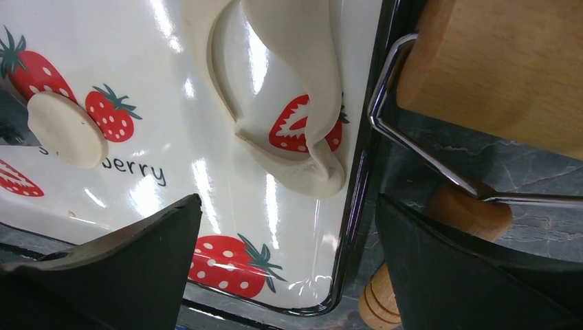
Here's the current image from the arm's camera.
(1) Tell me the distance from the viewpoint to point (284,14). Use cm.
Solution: About 10.1 cm.
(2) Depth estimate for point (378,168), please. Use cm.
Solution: About 14.6 cm.
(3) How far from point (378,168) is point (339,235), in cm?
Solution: About 4.8 cm.
